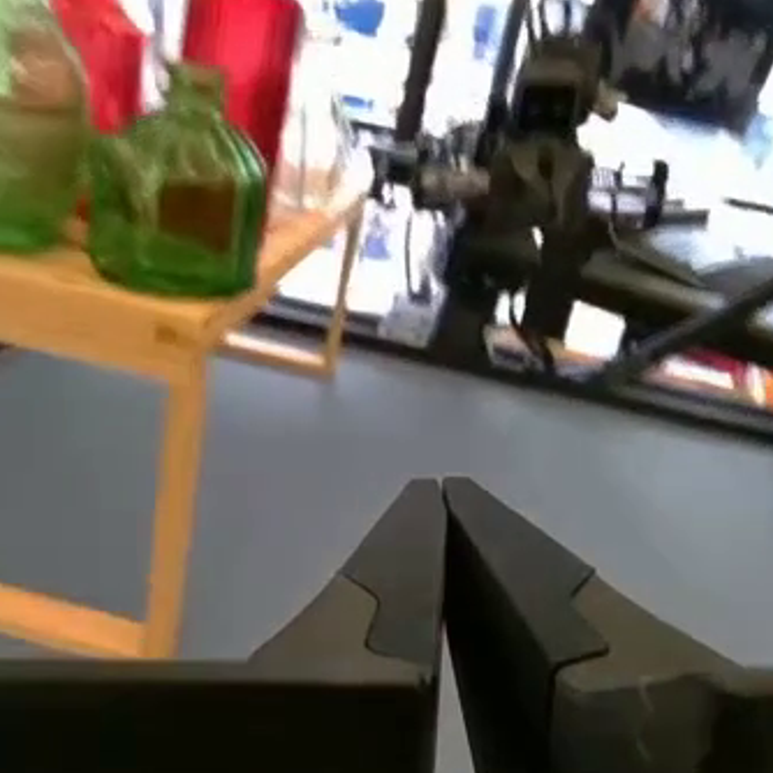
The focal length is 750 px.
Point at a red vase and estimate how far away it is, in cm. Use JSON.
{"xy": [244, 21], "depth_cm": 30.9}
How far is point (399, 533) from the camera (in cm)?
8.6
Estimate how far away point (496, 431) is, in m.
0.625
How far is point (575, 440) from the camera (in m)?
0.642
